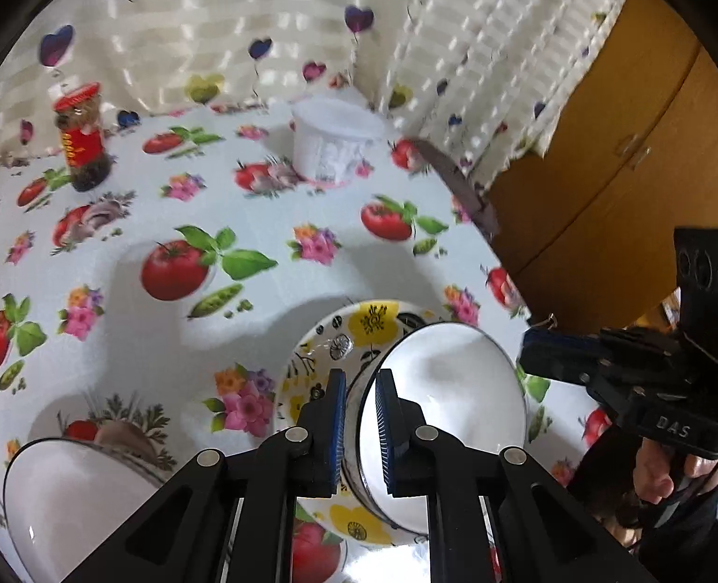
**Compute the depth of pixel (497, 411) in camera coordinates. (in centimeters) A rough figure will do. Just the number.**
16

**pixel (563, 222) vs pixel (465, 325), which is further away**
pixel (563, 222)

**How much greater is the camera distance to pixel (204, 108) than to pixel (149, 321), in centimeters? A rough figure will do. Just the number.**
20

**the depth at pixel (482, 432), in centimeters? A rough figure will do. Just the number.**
16

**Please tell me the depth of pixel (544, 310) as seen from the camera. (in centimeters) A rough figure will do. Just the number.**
91

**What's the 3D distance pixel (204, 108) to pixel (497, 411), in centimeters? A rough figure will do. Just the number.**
60

